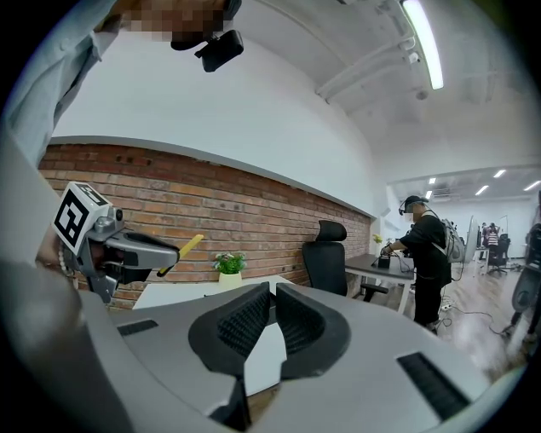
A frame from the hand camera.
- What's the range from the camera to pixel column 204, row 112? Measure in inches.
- 22.2 in.
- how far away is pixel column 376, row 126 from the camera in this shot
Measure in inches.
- 73.3 in.
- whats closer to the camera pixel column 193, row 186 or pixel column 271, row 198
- Pixel column 193, row 186.
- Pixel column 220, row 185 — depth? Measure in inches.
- 29.2 in.
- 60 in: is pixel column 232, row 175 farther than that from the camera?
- No.
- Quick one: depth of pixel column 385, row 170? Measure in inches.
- 79.6 in.
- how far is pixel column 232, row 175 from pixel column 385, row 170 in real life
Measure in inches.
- 115.1 in.
